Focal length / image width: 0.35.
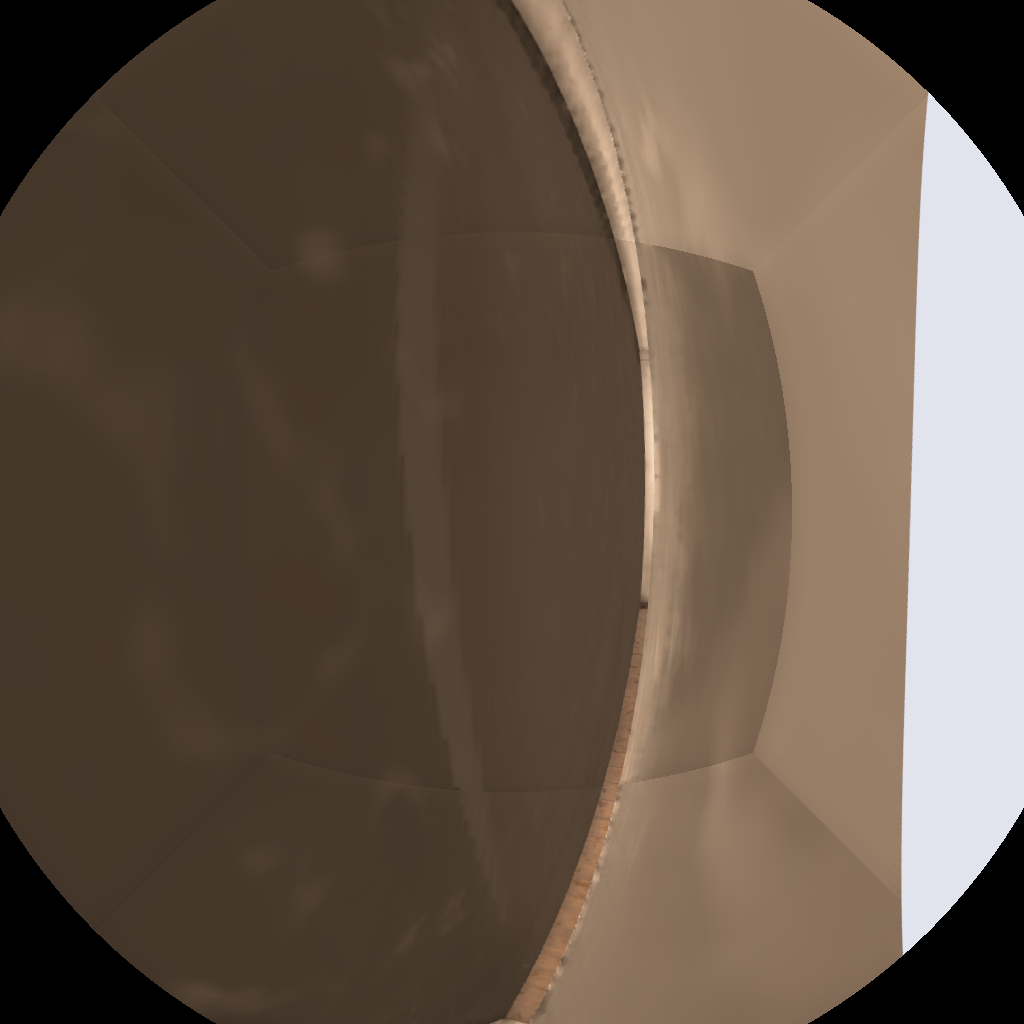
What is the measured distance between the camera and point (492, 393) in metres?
0.20

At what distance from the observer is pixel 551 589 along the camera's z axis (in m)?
0.32

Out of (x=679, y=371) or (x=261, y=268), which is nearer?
(x=261, y=268)

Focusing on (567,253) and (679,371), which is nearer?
(679,371)

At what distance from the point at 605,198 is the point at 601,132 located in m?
0.40

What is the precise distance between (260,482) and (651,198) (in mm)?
192

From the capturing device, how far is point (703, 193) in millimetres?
34

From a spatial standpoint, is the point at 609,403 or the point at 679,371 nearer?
the point at 679,371

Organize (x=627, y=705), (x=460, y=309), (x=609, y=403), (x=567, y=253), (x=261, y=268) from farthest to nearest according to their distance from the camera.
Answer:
(x=627, y=705)
(x=609, y=403)
(x=567, y=253)
(x=460, y=309)
(x=261, y=268)

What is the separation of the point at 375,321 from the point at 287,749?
14.1cm

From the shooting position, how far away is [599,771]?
46.21 inches

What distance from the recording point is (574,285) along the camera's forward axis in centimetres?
40.6

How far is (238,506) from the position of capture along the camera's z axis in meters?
0.07

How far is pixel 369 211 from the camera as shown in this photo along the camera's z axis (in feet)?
0.30

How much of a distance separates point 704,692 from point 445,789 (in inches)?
6.61

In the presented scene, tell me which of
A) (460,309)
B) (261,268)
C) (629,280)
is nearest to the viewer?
(261,268)

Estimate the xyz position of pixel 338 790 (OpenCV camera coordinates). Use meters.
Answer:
(-0.061, 0.097, 0.087)

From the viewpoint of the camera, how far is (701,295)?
58 mm

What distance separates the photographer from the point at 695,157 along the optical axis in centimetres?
3.0

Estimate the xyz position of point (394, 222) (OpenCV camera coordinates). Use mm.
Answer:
(-47, -116, 104)

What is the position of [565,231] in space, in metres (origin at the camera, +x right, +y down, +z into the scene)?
(0.072, -0.378, 0.373)

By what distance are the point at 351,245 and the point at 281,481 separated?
0.08m
